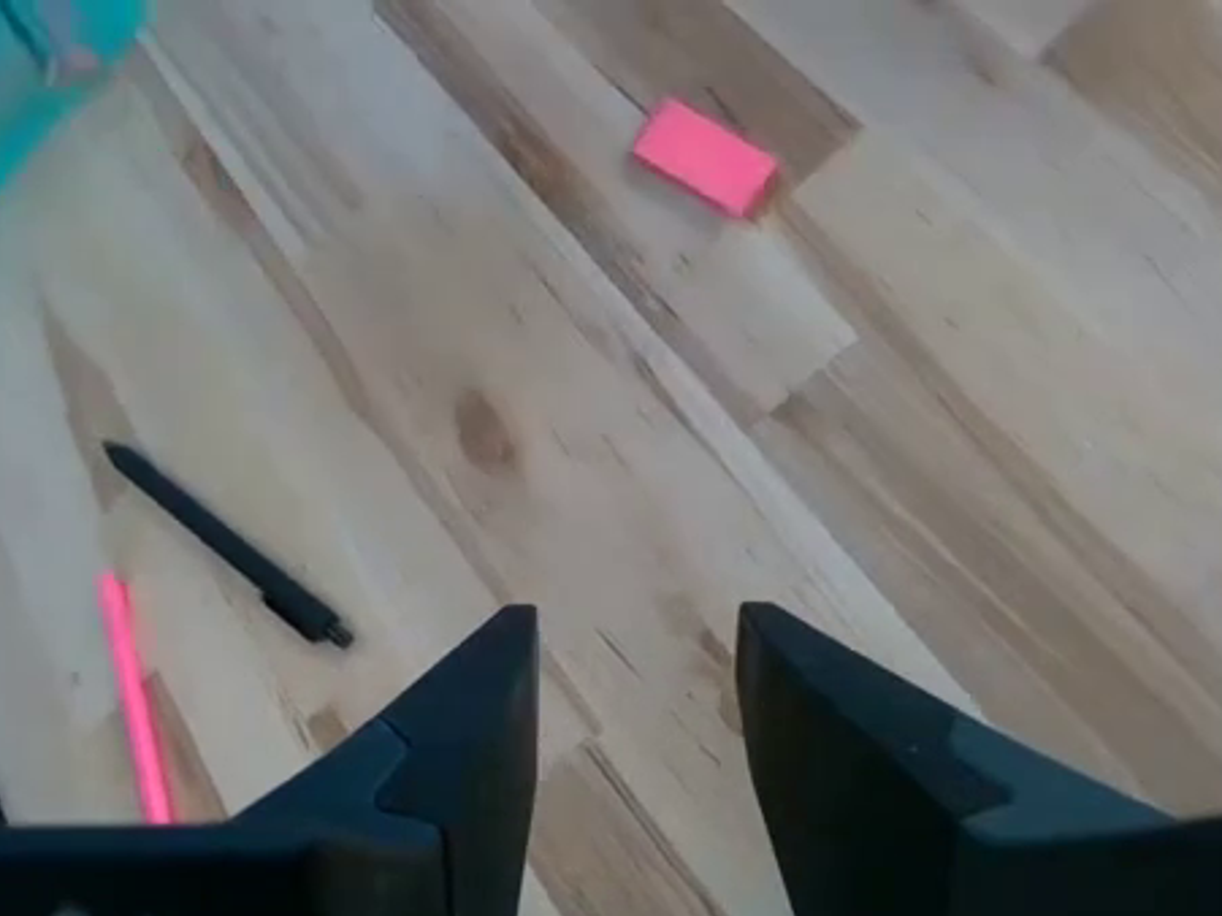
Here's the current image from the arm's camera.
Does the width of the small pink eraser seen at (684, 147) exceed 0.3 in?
yep
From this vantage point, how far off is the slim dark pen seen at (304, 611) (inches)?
11.9 in
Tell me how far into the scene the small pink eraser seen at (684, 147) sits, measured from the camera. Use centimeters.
28.2 cm
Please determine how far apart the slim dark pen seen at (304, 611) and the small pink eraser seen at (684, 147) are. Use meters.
0.199 m
